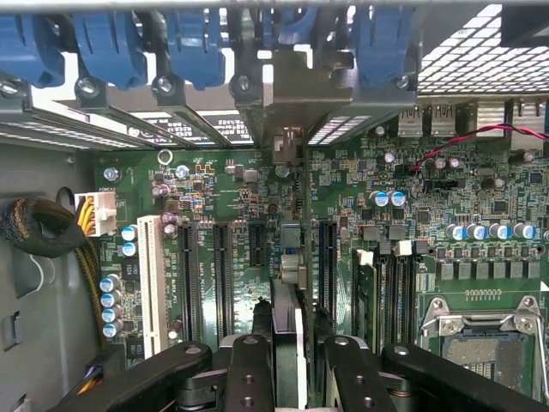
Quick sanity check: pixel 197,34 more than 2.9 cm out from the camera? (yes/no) Yes
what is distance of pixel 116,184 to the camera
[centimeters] 19.7 cm
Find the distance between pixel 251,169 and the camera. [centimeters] 19.7 cm
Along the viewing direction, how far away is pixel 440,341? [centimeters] 20.4 cm
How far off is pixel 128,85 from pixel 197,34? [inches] 0.9 in
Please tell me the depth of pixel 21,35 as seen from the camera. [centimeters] 7.3 cm
